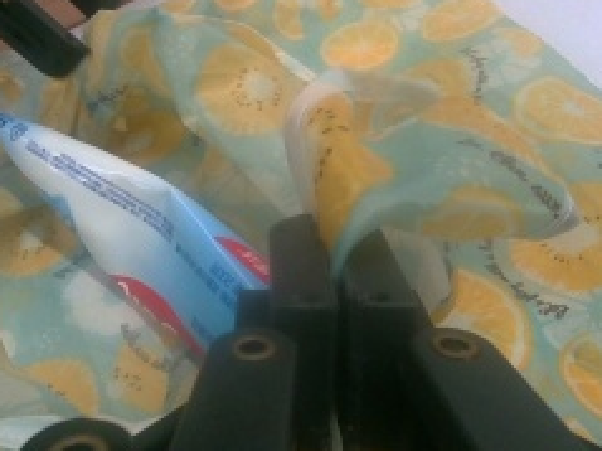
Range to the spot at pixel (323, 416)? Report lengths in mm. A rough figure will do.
81mm
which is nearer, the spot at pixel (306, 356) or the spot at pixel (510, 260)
The spot at pixel (306, 356)
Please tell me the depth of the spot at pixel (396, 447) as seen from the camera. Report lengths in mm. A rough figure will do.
80mm
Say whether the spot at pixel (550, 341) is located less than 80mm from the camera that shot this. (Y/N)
N
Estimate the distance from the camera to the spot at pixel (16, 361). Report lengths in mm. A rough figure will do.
193mm
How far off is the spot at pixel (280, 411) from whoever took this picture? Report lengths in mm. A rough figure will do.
61mm
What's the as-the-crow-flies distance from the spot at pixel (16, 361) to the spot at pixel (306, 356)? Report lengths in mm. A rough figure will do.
157mm
